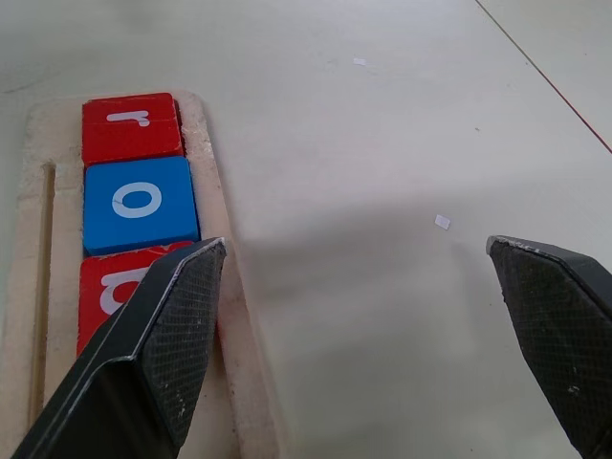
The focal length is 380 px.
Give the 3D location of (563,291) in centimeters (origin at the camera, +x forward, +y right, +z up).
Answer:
(7.1, 5.0, -1.2)

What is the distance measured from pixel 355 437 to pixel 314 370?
1.9cm

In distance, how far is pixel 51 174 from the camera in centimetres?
12.1

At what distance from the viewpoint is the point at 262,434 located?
8.5 cm

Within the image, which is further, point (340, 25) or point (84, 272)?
point (340, 25)

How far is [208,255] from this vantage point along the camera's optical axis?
0.091 metres

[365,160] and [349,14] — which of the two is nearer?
[365,160]

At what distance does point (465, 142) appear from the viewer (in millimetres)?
157

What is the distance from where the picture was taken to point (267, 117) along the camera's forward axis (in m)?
0.151

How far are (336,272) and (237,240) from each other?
3.2 centimetres

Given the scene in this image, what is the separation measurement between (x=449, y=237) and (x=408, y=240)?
1.5 centimetres

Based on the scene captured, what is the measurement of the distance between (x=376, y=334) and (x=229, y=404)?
0.145 ft

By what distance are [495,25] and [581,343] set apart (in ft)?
0.696

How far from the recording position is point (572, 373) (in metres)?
0.068

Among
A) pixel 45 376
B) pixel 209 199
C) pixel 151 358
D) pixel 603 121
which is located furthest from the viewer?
pixel 603 121

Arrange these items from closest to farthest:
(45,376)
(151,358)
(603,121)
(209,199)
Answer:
(151,358) < (45,376) < (209,199) < (603,121)

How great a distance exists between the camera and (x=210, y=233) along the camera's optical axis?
11.4cm

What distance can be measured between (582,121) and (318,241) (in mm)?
149

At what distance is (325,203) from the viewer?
0.132 meters

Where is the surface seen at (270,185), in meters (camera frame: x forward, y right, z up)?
(0.132, -0.011, 0.015)

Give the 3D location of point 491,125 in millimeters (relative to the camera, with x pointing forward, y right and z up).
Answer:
(165, 84, 46)

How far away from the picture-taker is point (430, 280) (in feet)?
0.391
